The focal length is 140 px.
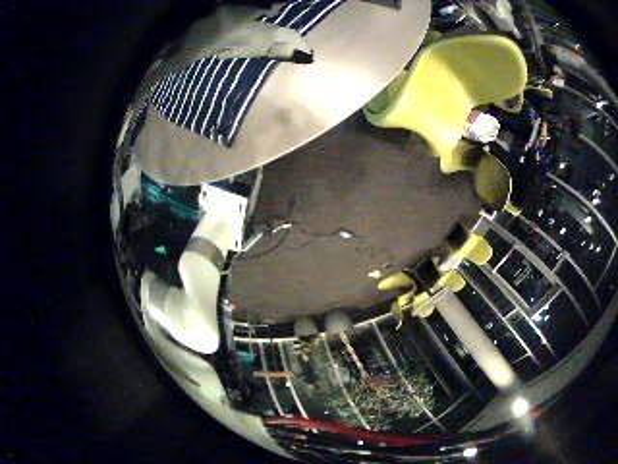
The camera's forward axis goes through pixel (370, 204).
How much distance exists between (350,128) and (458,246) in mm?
2382

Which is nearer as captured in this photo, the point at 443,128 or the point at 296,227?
the point at 443,128

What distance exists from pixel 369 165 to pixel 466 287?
6574 mm

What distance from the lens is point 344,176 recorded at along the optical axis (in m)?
1.111

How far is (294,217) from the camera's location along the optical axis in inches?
43.66

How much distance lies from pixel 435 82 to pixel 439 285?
3182 mm

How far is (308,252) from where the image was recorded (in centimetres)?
135.3

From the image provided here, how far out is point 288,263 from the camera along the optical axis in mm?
1338

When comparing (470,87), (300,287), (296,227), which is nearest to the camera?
(470,87)

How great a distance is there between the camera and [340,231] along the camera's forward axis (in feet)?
4.440

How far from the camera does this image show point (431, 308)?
2531 millimetres

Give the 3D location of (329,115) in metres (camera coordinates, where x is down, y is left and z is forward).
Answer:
(-0.163, 0.075, 0.233)

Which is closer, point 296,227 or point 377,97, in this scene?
point 377,97

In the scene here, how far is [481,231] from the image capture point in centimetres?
274.8

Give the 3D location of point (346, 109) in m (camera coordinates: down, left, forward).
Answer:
(-0.178, 0.045, 0.239)

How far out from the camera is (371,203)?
1.355 metres

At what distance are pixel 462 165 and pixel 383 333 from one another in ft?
17.605

